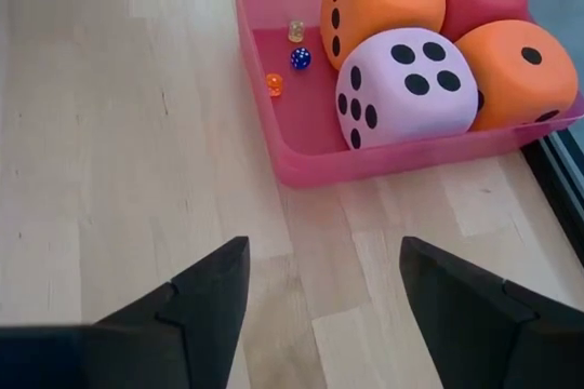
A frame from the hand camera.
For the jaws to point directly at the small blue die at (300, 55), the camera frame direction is up.
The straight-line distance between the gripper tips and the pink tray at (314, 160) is 13 centimeters.
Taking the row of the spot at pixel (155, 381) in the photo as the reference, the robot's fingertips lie above it.
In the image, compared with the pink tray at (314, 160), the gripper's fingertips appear lower.
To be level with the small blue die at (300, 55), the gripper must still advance 24 centimeters.
